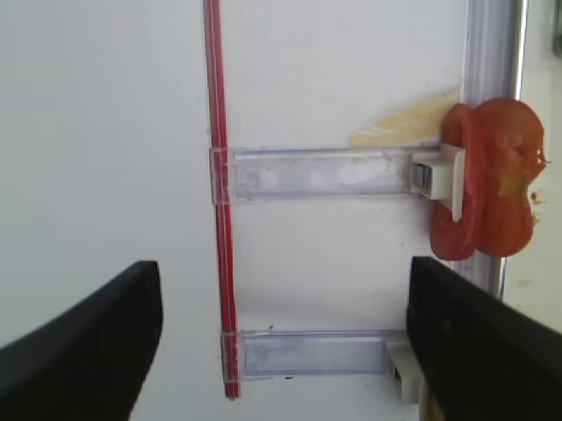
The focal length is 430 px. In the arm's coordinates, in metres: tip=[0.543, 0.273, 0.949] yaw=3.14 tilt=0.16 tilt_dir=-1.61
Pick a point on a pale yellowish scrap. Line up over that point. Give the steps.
Pale yellowish scrap: at (399, 133)
Spot straight below the gripper: (279, 177)
Error right in the picture ≈ 0.080 m
Error up in the picture ≈ 0.029 m
Picture right, in the arm's axes = (cos(yaw), sin(yaw)) = (cos(3.14), sin(3.14)) = (-1.000, 0.002)
Picture up, in the arm's axes = (-sin(yaw), cos(yaw)) = (-0.002, -1.000)
Move = error right * picture right + error up * picture up = 0.080 * (-1.000, 0.002) + 0.029 * (-0.002, -1.000) = (-0.080, -0.029) m
Target = tip + move = (0.543, 0.273) + (-0.080, -0.029) = (0.463, 0.244) m
Distance to move = sqrt((-0.080)^2 + (-0.029)^2) = 0.085 m
Lined up already (within 0.02 m)? 0.085 >= 0.02, so no
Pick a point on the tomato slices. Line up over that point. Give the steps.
Tomato slices: at (487, 202)
Spot straight below the gripper: (279, 177)
Error right in the picture ≈ 0.121 m
Error up in the picture ≈ -0.008 m
Picture right, in the arm's axes = (cos(yaw), sin(yaw)) = (cos(3.14), sin(3.14)) = (-1.000, 0.002)
Picture up, in the arm's axes = (-sin(yaw), cos(yaw)) = (-0.002, -1.000)
Move = error right * picture right + error up * picture up = 0.121 * (-1.000, 0.002) + (-0.008) * (-0.002, -1.000) = (-0.121, 0.008) m
Target = tip + move = (0.543, 0.273) + (-0.121, 0.008) = (0.422, 0.281) m
Distance to move = sqrt((-0.121)^2 + 0.008^2) = 0.121 m
Lined up already (within 0.02 m)? 0.121 >= 0.02, so no
